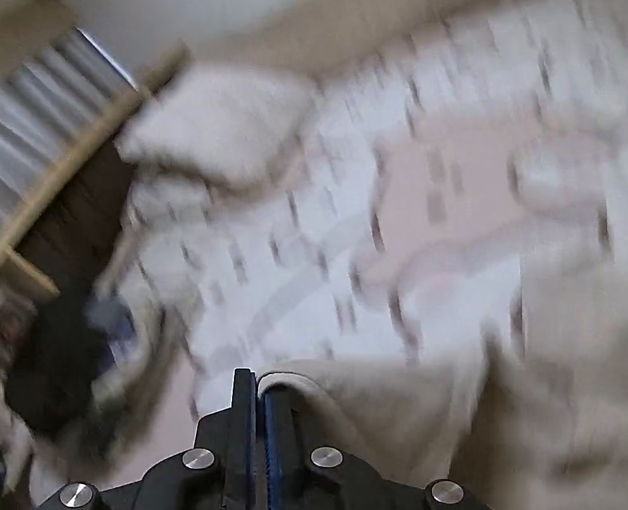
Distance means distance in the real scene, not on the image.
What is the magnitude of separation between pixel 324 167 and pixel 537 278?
462mm

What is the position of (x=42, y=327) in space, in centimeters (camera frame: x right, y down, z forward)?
(-42.8, 11.3, 50.1)

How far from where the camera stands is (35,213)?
0.716m

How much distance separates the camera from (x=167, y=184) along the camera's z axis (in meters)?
0.899

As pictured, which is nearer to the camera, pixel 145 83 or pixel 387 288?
pixel 387 288

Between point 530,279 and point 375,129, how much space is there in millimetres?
451

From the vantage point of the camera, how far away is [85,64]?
1.216m

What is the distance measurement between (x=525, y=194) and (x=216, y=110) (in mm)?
657

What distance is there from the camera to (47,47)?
41.77 inches

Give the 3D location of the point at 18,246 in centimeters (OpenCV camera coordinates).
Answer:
(-65.4, -3.0, 68.6)

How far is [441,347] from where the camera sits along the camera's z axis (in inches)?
13.19

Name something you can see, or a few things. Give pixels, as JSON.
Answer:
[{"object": "cloth", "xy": [602, 416]}]

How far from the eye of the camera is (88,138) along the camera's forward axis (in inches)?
34.35

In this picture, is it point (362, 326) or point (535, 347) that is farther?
point (362, 326)

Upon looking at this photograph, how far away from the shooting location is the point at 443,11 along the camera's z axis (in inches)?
30.41

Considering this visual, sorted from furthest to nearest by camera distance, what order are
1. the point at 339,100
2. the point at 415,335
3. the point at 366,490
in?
the point at 339,100, the point at 415,335, the point at 366,490

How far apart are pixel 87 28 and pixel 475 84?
1.512m

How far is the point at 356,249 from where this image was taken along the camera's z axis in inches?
19.77
